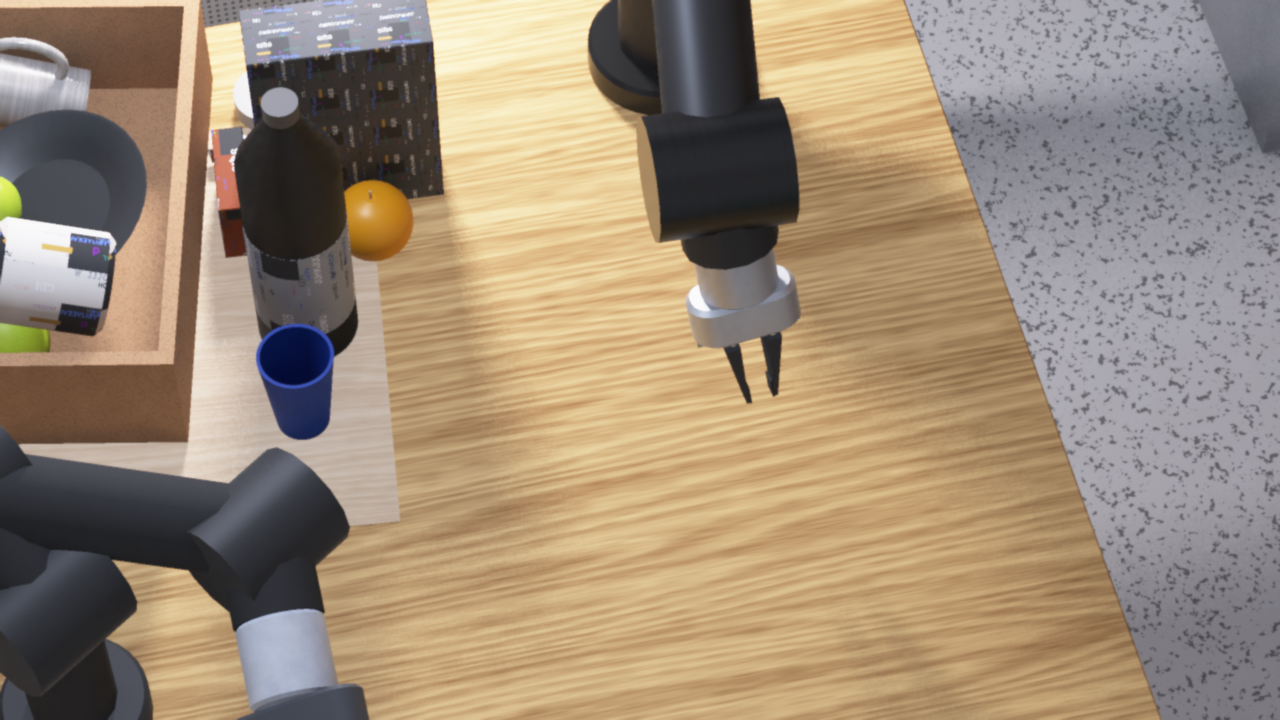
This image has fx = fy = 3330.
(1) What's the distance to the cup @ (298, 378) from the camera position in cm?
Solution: 287 cm.
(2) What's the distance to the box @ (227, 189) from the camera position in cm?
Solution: 293 cm.
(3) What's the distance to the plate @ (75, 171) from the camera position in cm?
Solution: 294 cm.
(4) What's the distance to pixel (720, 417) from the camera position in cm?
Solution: 288 cm.
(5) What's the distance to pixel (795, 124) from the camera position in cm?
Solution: 306 cm.
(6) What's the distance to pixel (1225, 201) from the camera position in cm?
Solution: 385 cm.
